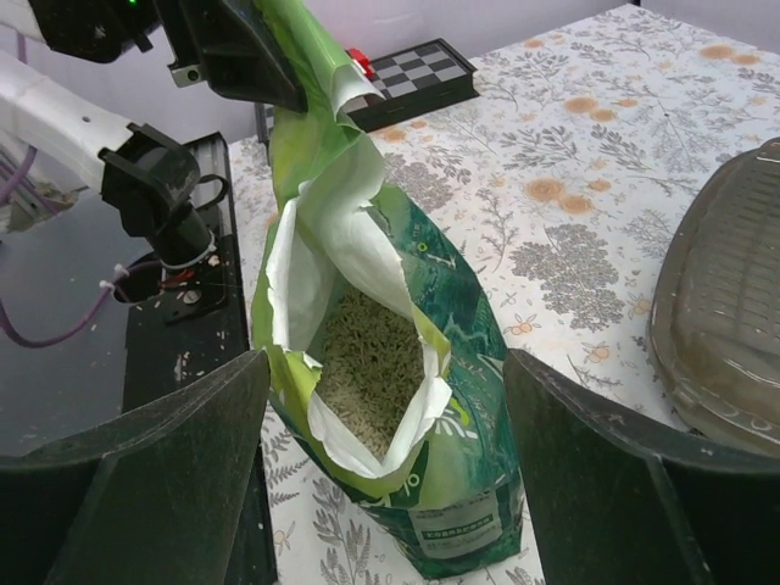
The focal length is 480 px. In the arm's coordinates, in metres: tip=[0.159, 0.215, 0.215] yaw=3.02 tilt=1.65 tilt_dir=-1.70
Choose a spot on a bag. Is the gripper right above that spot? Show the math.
Bag: pixel (363, 283)
Going straight down, the gripper lands at: (444, 519)
Gap right in the image ≈ -0.009 m
Gap up in the image ≈ 0.038 m
Image right, in the arm's axes = (cos(yaw), sin(yaw)) = (cos(3.02), sin(3.02)) = (-0.993, 0.121)
Image up, in the arm's axes = (-sin(yaw), cos(yaw)) = (-0.121, -0.993)
Move = gap right × image right + gap up × image up = -0.009 × (-0.993, 0.121) + 0.038 × (-0.121, -0.993) = (0.004, -0.039) m
Goal = tip + move = (0.159, 0.215) + (0.004, -0.039) = (0.163, 0.176) m
Distance to move = √(0.004² + (-0.039)²) = 0.039 m
Lined up (within 0.02 m)? 0.039 ≥ 0.02, so no
